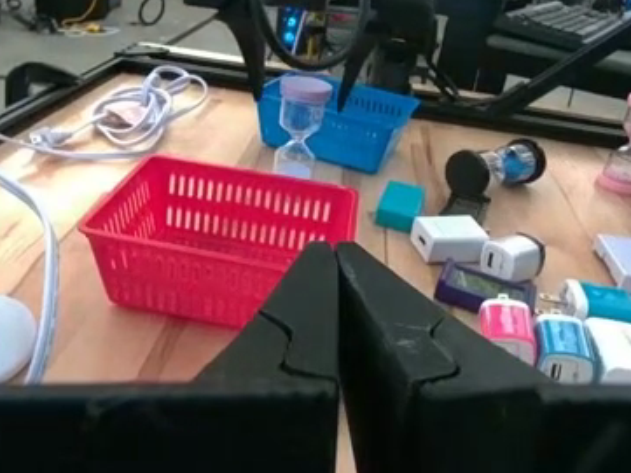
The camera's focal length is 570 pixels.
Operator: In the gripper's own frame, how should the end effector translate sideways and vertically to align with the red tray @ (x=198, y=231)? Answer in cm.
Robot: left by 7.6 cm, then down by 13.1 cm
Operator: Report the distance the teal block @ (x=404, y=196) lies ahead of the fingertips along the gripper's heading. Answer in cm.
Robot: 35.5 cm
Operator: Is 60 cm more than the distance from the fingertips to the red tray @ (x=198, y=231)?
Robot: yes
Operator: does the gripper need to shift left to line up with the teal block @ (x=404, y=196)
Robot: no
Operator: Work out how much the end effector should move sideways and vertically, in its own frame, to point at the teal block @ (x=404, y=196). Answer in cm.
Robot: right by 9.0 cm, then down by 13.6 cm
